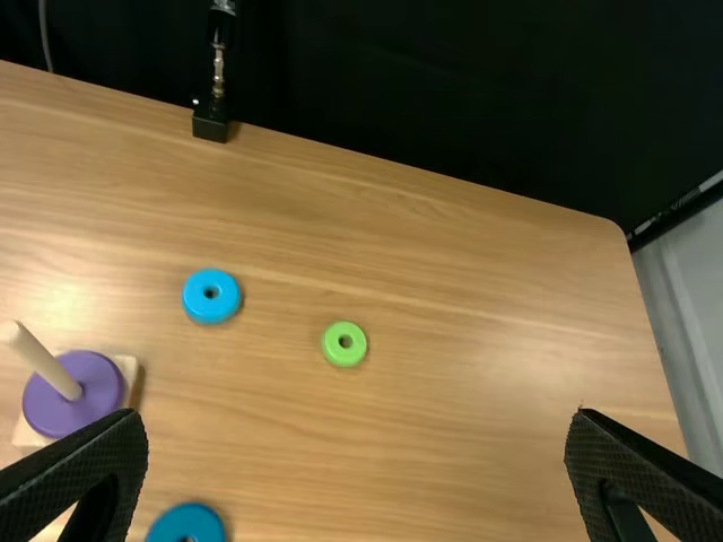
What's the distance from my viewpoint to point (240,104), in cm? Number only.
76.3

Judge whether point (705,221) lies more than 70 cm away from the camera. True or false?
True

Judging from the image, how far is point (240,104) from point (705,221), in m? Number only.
0.940

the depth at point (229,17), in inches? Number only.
20.4

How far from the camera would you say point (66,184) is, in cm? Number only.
51.0

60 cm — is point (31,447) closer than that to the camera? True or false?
True

